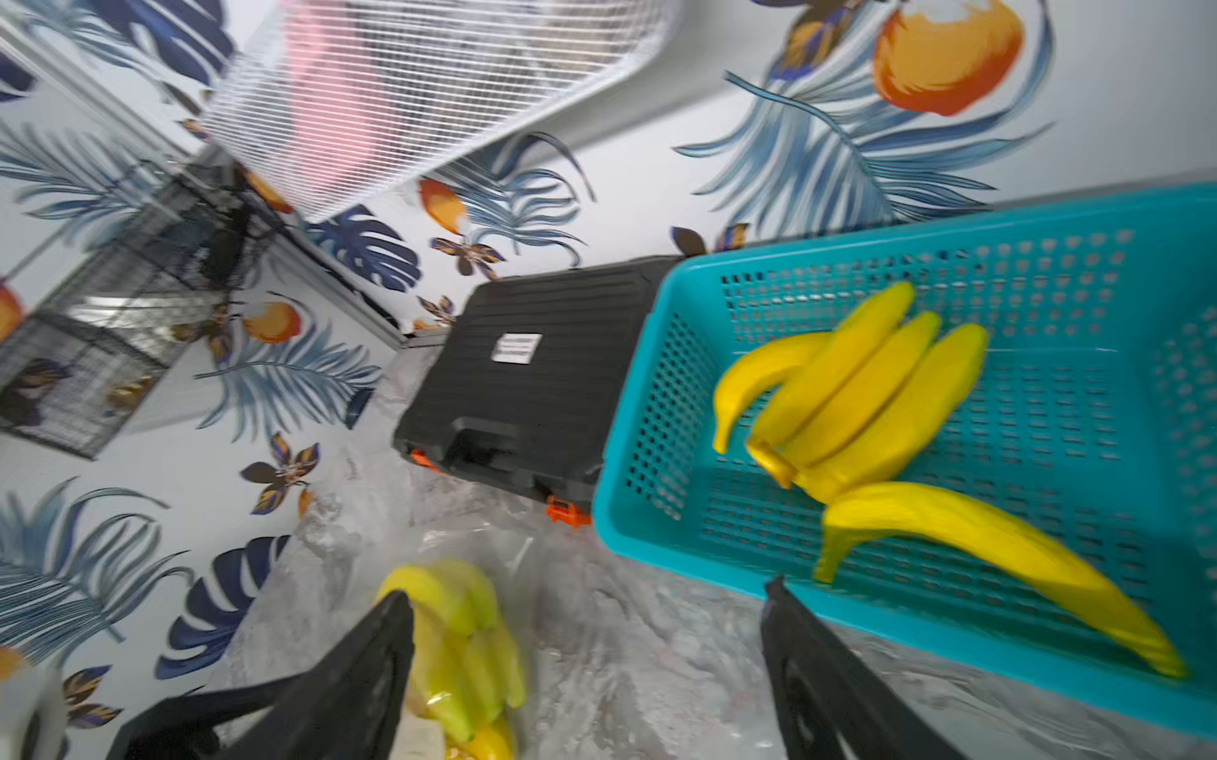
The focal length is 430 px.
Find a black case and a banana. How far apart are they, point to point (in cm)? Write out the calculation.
Black case: pixel (509, 425), depth ~ 46.5 cm
Banana: pixel (902, 431), depth ~ 29.3 cm
Difference across the image ~ 30.5 cm
Depth difference = 46.5 - 29.3 = 17.2 cm
Straight-line distance = sqrt(difference across the image**2 + depth difference**2) = sqrt(30.5**2 + 17.2**2) = 35.0 cm
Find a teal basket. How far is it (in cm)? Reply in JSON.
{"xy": [1079, 439], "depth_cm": 28.6}
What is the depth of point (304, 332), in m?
0.788
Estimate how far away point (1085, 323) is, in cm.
29.9
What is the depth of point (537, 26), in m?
0.239
